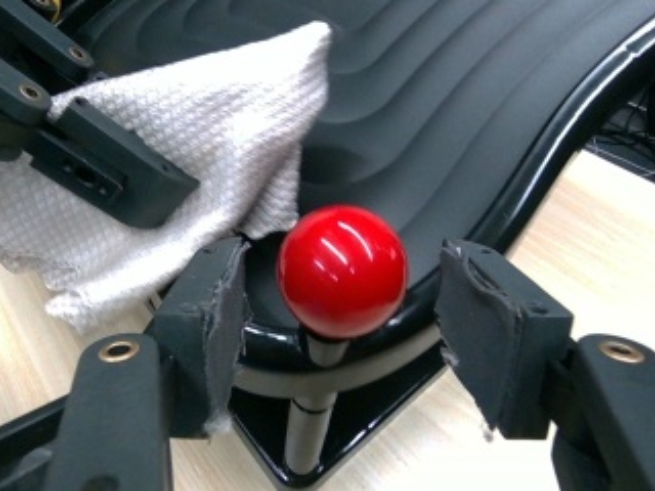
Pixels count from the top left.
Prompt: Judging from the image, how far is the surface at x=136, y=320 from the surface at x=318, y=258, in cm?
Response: 21 cm

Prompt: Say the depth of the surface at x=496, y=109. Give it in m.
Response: 0.16 m

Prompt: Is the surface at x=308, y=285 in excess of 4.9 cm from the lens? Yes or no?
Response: Yes

